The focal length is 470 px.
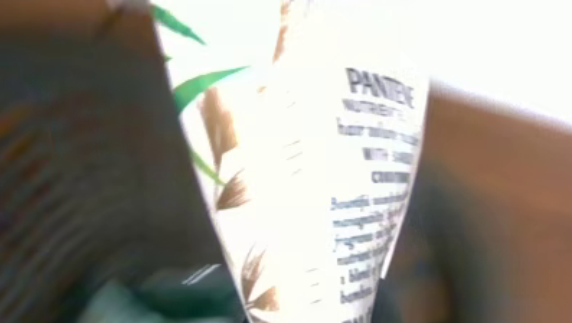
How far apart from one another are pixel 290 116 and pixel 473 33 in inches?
22.43

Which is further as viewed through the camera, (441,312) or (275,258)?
(441,312)

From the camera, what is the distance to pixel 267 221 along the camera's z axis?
0.07 m

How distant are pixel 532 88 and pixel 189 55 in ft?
2.15

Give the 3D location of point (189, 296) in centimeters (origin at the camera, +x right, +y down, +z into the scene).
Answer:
(-8.3, 11.8, 42.3)

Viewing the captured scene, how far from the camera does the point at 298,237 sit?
6.9 centimetres

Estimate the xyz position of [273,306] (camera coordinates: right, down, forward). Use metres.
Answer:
(-0.002, 0.021, 0.068)

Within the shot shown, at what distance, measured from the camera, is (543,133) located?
0.62 m

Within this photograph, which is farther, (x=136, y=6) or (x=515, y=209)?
(x=136, y=6)

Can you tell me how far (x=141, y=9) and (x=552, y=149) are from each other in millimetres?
582

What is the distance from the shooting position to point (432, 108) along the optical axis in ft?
2.01

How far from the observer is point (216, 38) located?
0.07m

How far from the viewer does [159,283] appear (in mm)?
426

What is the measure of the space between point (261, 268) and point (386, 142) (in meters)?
0.03

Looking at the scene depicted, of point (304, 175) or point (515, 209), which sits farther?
point (515, 209)

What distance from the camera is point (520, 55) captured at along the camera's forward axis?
572 millimetres

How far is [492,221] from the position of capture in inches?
21.36

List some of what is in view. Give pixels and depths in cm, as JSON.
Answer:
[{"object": "glossy white Pantene sachet", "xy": [326, 185], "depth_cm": 7.1}]
